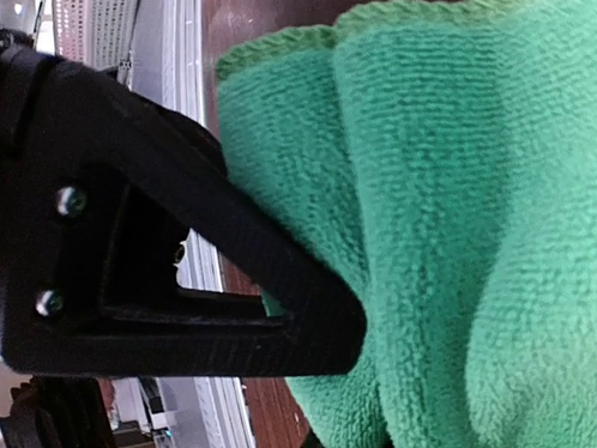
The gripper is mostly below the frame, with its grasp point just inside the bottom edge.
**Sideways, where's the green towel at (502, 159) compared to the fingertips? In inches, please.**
1.0 inches to the right.

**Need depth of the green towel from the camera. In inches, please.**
~2.6 inches.

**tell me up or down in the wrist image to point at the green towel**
Up.

